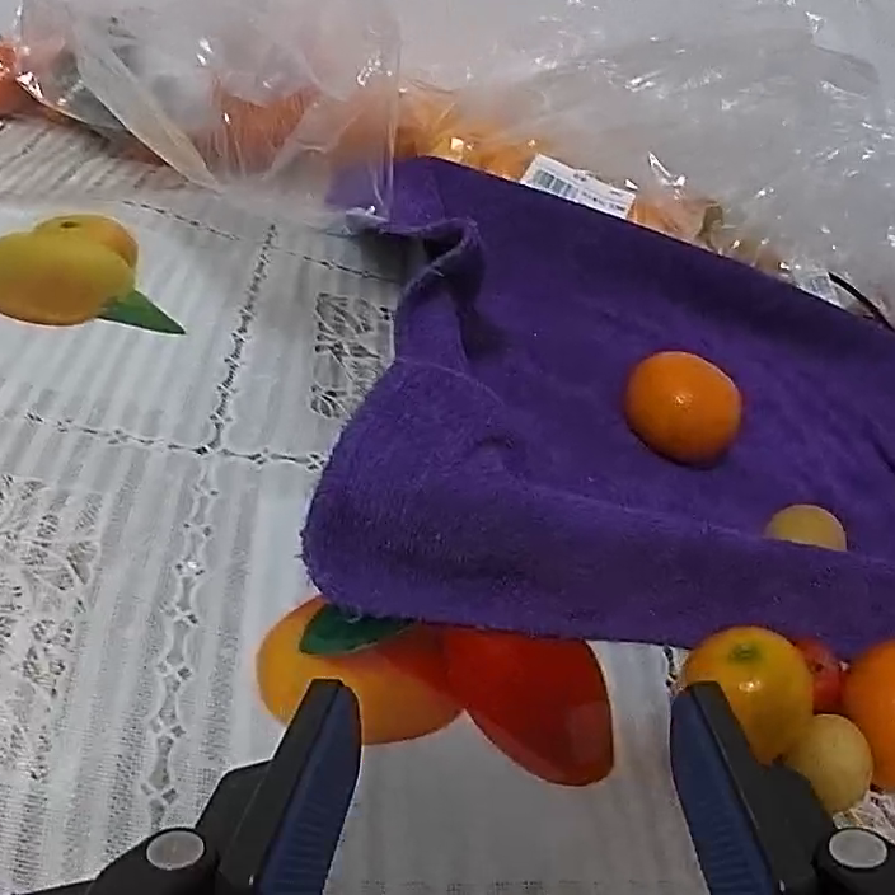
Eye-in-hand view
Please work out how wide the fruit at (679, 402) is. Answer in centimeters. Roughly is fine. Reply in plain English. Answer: 4 centimetres wide.
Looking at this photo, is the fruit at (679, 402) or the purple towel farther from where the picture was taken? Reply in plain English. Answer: Looks like the fruit.
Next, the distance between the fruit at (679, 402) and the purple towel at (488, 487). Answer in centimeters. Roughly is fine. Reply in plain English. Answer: Straight line: 11 centimetres.
